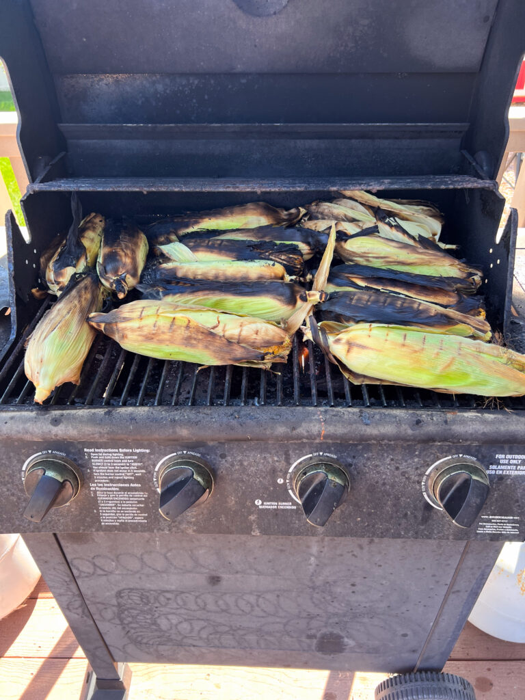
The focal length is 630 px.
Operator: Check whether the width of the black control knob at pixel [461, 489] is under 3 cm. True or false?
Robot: false
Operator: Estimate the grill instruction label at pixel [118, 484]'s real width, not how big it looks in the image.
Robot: Maybe 6.2 cm.
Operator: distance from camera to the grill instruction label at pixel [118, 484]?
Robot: Depth: 72.5 cm.
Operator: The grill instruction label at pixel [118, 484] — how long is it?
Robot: My estimate is 8.7 cm.
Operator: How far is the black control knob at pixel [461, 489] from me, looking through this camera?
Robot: 67.9 cm.
